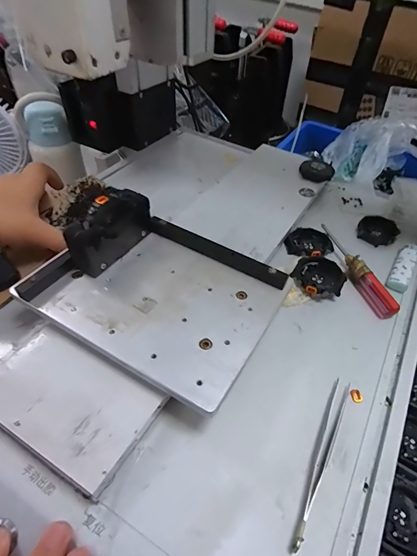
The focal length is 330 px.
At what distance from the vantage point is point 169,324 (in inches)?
10.21

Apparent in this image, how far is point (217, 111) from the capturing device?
81.3 centimetres

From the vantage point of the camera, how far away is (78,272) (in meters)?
0.294

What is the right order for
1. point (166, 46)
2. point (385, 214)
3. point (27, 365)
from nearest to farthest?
point (27, 365), point (166, 46), point (385, 214)

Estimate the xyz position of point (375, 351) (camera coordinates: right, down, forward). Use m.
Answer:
(0.157, 0.070, 0.296)

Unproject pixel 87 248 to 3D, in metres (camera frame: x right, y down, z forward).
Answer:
(-0.097, -0.023, 0.270)

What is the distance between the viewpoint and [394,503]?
0.272 meters

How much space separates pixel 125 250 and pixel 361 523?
282 mm

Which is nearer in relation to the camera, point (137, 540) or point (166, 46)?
point (137, 540)

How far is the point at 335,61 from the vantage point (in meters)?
0.733

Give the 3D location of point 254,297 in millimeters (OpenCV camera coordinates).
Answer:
(41, 18, 283)

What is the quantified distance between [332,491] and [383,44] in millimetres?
792

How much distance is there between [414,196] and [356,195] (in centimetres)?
8.1

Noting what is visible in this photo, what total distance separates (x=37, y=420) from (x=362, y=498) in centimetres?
23.2

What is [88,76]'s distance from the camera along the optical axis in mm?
278

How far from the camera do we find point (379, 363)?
0.941 ft

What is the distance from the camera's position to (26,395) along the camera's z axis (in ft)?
0.765

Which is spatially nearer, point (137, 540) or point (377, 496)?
point (137, 540)

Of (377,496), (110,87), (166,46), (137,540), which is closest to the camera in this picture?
(137,540)

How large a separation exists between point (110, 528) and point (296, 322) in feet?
0.718

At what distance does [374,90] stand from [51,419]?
840 millimetres

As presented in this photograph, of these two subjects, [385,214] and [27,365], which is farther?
[385,214]

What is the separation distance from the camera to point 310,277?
1.138 ft
